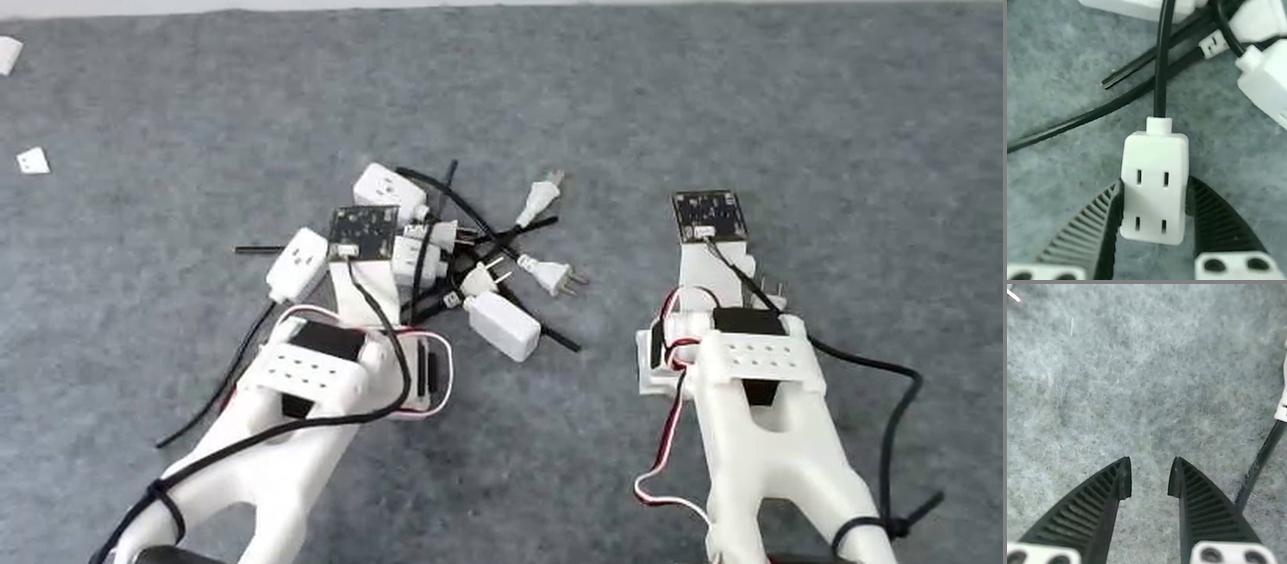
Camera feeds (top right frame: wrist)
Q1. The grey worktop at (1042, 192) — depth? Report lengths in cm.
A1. 13.5 centimetres from the camera.

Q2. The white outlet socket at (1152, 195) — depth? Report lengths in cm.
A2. 11.5 centimetres from the camera.

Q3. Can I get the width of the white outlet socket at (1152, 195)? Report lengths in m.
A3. Just about 0.029 metres.

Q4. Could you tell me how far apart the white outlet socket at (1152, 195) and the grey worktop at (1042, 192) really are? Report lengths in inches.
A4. The distance is about 2.3 inches.

